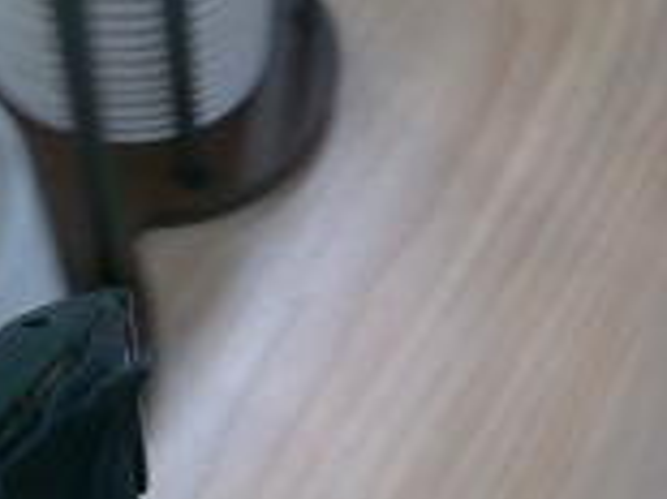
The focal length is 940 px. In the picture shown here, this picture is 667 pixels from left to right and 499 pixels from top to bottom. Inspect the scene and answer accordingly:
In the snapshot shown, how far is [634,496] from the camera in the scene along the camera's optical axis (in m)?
0.231

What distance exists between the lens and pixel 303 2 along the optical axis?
0.278 meters

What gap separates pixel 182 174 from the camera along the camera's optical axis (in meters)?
0.245

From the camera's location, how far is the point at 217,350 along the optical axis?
23.8 centimetres

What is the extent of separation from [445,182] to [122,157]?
9.0 cm

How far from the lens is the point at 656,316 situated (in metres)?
0.258

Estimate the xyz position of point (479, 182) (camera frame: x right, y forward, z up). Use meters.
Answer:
(0.043, 0.275, 0.019)

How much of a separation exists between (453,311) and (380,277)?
0.022 m

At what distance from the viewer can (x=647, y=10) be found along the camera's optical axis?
0.320m

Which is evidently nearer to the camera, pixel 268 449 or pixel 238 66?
pixel 268 449

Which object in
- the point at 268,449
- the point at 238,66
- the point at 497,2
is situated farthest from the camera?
the point at 497,2

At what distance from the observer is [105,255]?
0.215 metres

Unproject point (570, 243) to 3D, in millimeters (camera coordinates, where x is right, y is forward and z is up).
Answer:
(69, 267, 2)

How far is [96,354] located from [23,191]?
0.343ft

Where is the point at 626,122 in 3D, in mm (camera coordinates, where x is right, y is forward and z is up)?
(93, 293, 40)

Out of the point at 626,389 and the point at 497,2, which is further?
the point at 497,2

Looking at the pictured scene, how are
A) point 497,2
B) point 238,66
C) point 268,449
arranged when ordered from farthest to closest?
point 497,2 → point 238,66 → point 268,449

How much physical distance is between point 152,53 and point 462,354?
0.107 metres

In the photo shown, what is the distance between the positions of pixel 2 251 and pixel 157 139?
0.082 metres

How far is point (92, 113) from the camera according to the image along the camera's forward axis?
174 millimetres

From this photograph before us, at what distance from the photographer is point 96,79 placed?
167mm

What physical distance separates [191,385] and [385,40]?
0.128m

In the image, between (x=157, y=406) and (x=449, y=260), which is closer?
(x=157, y=406)
